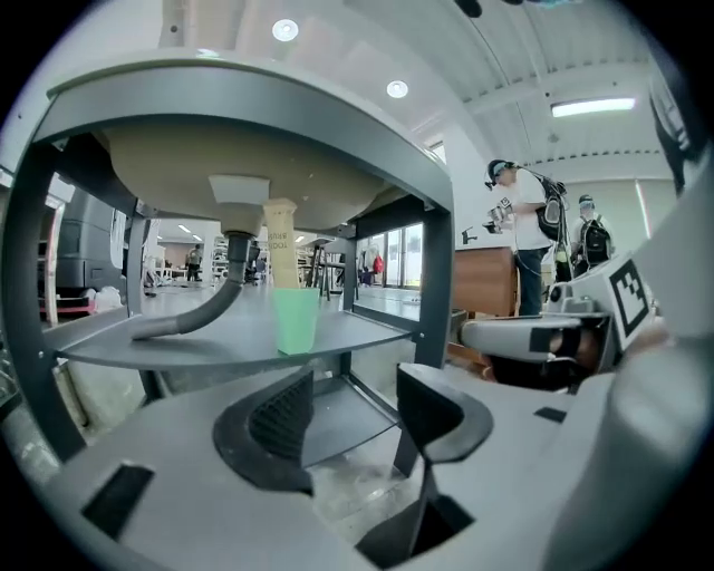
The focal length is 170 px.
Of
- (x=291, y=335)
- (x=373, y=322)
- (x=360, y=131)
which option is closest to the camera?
(x=360, y=131)

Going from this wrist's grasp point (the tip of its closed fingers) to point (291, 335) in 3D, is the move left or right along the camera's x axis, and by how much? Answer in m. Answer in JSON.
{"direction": "left", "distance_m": 0.099}

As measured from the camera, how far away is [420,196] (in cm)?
23.8

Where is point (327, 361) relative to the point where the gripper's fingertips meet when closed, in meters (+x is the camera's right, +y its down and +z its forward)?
(-0.120, 0.239, 0.496)

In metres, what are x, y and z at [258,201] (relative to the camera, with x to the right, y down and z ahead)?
(-0.149, -0.127, 0.218)

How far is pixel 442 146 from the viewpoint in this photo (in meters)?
3.83

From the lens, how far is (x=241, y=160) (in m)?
0.15

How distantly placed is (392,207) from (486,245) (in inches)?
27.34

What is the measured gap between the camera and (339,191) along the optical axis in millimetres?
248

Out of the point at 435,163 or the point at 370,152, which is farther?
the point at 435,163

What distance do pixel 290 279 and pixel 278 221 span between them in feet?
0.25

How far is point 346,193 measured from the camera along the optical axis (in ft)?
0.84

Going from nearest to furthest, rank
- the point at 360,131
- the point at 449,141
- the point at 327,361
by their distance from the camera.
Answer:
the point at 360,131, the point at 327,361, the point at 449,141

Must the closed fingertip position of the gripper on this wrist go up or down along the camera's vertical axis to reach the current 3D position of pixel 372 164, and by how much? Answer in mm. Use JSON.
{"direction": "up", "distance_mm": 197}

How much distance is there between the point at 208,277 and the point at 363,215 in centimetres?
624.8

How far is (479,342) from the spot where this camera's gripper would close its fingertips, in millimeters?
94

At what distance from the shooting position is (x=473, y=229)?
311.6cm

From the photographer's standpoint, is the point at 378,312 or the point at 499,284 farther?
the point at 499,284

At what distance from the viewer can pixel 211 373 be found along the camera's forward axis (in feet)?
0.54

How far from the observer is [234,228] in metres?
0.24

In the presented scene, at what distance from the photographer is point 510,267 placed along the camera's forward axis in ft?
2.25

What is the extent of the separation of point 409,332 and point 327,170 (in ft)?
1.11

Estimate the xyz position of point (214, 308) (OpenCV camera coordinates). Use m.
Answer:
(-0.239, 0.039, 0.234)

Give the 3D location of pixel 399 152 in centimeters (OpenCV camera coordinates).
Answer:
(6.1, -19.0, 20.0)

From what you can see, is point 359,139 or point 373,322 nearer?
point 359,139

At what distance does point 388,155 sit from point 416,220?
187 mm

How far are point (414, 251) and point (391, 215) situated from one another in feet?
15.88
